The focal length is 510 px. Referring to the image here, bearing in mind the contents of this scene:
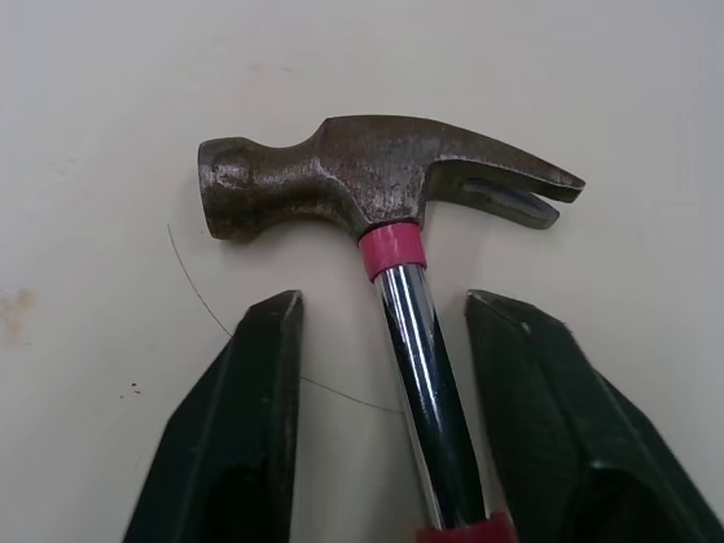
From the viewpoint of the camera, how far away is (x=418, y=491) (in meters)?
0.09

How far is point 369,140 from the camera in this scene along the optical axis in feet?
0.32

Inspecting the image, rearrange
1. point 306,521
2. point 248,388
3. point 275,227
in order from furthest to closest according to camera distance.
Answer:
point 275,227 > point 306,521 > point 248,388

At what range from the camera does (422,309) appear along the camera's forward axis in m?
0.09

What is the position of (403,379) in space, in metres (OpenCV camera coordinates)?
(0.007, 0.018, 0.088)

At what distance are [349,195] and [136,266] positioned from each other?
0.05 metres

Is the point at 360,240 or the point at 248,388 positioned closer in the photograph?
the point at 248,388

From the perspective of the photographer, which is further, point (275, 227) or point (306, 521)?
point (275, 227)

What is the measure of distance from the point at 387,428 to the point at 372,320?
0.069 feet

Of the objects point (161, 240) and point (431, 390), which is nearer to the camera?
point (431, 390)

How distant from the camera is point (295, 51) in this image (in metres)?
0.13

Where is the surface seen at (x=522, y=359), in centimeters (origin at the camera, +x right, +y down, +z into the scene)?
(2.3, 1.3, 7.5)

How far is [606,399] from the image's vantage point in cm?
6.5

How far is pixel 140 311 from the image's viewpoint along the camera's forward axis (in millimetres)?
101

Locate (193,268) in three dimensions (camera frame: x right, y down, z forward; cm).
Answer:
(-3.5, -0.1, 10.5)

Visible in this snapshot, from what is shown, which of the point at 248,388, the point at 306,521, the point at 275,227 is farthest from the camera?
the point at 275,227

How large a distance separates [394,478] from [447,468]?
0.045ft

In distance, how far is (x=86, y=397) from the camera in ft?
0.31

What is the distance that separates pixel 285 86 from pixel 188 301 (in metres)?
0.06

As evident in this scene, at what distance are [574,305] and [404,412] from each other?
41mm

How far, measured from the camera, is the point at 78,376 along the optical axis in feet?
0.31

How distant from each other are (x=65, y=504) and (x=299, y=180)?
7.1 centimetres

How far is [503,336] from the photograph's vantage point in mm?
82
